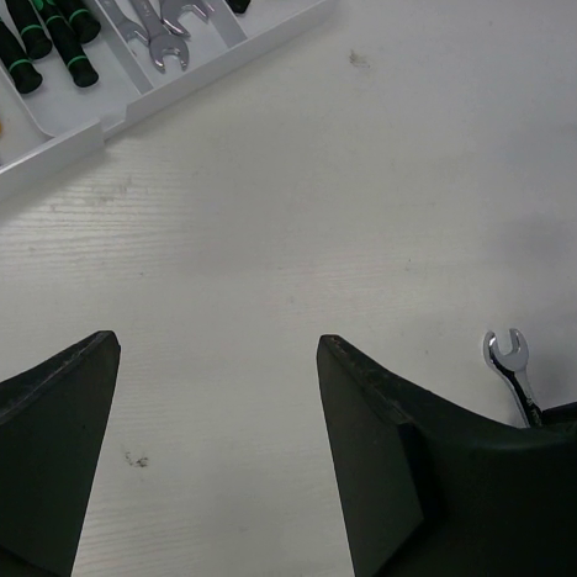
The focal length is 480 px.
- In this view, are the fingertips located to the right of the white tray at pixel x=41, y=127?
- yes
- Is the silver wrench at pixel x=126, y=27 situated within 28 inches of the tips of the gripper's fingers, straight-line?
- yes
- Within the camera frame, is the silver wrench at pixel x=126, y=27 situated up or down from the white tray at pixel x=41, y=127?
- up
